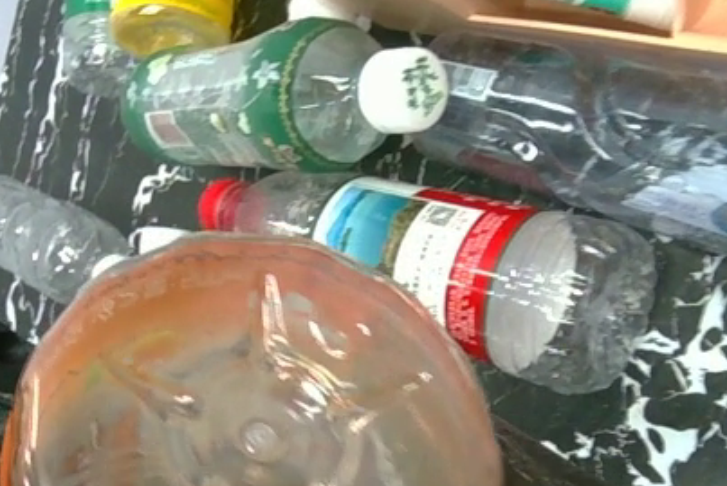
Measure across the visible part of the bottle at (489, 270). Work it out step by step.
Physical span: about 18.6 cm
Edges: (254, 182), (643, 328)
Span in the image = sqrt((643 - 254)^2 + (328 - 182)^2) = 415 px
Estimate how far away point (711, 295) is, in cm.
28.4
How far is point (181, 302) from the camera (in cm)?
9.9
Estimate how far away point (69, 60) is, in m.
0.490
